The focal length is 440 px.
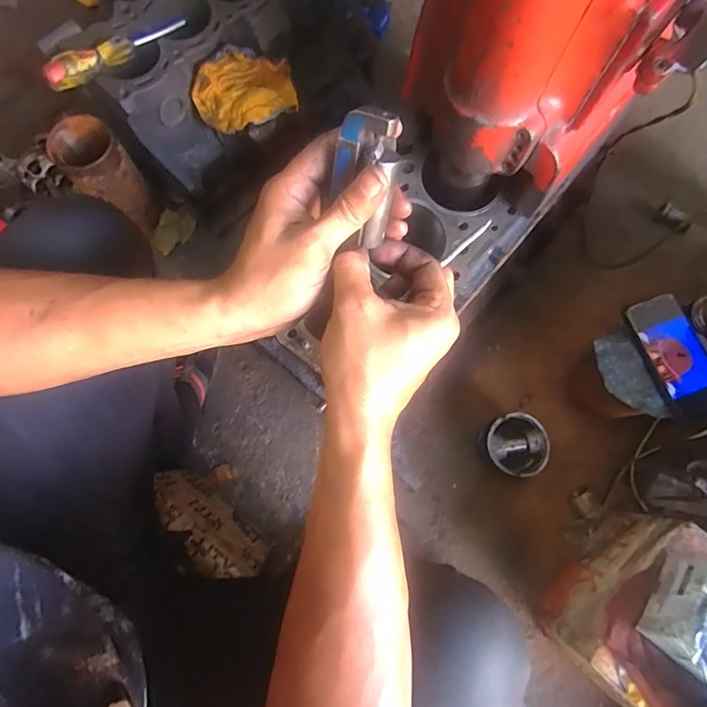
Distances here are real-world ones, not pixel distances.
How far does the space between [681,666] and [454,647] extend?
1.299 feet

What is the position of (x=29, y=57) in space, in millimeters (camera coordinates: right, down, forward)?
(-685, -626, 926)

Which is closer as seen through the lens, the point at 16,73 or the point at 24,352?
the point at 24,352

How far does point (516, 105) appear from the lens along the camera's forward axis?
36.0 centimetres

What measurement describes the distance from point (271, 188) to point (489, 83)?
0.691ft

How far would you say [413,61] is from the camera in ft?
1.362

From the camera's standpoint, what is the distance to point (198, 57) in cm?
61.8

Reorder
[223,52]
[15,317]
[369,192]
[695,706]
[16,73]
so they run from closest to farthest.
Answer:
1. [369,192]
2. [15,317]
3. [695,706]
4. [223,52]
5. [16,73]

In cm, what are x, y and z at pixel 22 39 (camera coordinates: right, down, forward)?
(-72.5, -68.9, 96.1)

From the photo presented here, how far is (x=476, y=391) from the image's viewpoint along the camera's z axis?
76.9cm

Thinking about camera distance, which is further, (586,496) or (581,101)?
(586,496)

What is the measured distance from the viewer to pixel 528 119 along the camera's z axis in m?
0.374

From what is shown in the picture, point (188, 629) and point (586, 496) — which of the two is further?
point (586, 496)

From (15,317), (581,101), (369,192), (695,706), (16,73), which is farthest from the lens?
(16,73)

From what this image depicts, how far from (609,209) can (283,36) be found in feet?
2.214

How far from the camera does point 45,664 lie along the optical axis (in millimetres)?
285

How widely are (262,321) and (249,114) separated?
502 millimetres

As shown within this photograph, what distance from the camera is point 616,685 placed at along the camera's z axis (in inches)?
20.21

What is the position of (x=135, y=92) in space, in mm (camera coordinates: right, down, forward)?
(-293, -352, 589)

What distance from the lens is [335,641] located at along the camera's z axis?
9.51 inches

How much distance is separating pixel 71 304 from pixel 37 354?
0.039m

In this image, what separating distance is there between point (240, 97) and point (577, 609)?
870mm

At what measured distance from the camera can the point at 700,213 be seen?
0.842 meters
